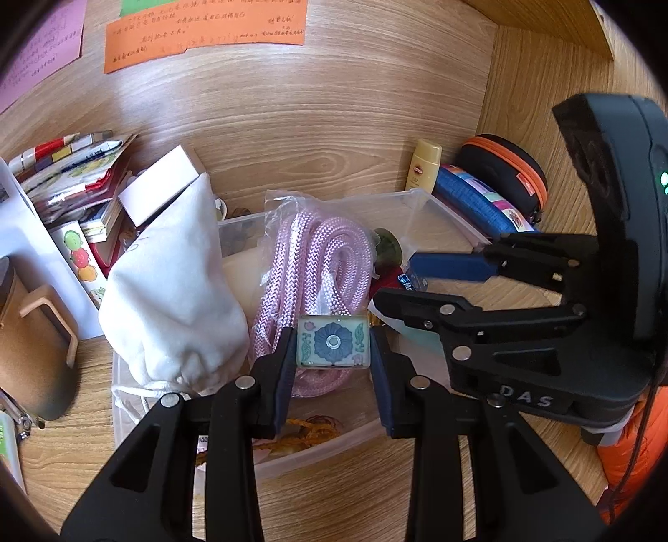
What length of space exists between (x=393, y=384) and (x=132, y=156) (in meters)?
0.293

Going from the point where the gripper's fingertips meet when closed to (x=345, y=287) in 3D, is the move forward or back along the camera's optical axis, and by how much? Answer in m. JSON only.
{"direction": "forward", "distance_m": 0.036}

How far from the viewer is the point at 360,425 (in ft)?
0.480

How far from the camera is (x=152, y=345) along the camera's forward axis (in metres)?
0.066

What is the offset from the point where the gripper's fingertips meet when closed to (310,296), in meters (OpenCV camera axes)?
(-0.013, -0.021, 0.009)

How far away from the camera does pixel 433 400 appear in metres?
0.066

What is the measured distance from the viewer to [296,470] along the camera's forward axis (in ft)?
0.395

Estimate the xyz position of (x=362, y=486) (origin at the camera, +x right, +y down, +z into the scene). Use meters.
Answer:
(0.017, 0.132, 0.115)

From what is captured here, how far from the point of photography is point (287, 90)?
0.722 feet

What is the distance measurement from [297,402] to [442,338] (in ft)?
0.347

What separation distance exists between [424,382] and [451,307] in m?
0.046

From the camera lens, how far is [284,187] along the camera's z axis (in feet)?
0.970

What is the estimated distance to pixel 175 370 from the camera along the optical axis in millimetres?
68

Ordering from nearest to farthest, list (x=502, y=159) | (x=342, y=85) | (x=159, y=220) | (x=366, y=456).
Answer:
(x=159, y=220), (x=366, y=456), (x=342, y=85), (x=502, y=159)

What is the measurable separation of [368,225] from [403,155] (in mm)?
182

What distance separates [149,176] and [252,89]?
0.136m

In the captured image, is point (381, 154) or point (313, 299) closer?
point (313, 299)

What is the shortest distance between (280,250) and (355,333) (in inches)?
2.31

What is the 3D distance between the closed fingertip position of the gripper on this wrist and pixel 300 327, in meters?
0.022

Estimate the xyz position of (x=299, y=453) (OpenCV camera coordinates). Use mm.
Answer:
(-12, 65, 73)

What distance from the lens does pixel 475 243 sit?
0.185 m

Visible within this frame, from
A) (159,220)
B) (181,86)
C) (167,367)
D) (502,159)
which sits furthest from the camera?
(502,159)

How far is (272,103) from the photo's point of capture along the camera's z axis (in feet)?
0.731

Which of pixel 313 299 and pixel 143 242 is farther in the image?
pixel 313 299

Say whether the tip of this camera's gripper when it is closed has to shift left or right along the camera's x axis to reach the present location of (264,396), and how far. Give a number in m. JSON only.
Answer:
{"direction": "left", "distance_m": 0.022}

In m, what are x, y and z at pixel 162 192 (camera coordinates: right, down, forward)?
(-0.139, -0.063, 0.166)
